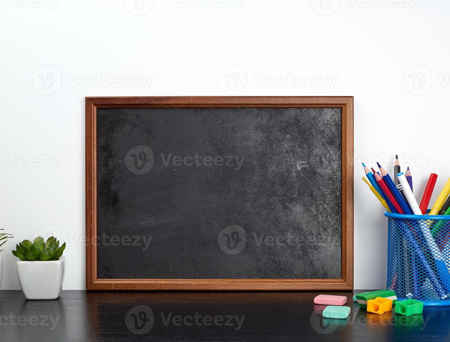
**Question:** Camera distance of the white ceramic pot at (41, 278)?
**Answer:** Roughly 672 mm.

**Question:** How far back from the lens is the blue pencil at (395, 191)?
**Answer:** Roughly 657 mm.

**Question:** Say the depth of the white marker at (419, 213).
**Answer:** Roughly 652 mm.

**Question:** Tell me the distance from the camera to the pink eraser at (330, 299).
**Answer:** Roughly 645 mm.

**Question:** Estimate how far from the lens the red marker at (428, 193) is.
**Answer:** Roughly 687 mm.

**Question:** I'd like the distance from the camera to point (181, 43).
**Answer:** Roughly 723 mm.

